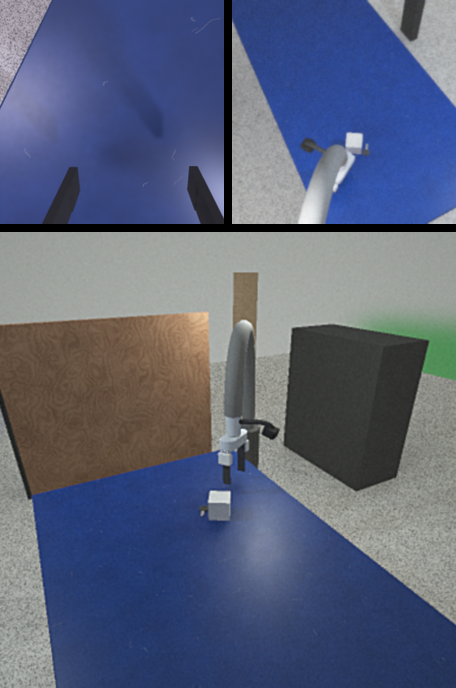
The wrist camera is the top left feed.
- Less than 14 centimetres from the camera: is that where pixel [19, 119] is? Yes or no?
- No
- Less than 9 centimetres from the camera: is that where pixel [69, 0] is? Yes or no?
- No
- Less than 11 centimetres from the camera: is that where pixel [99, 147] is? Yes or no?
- No
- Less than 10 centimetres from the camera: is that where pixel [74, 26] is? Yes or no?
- No
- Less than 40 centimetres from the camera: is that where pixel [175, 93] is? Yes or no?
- Yes
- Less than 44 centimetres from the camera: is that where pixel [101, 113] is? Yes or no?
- Yes
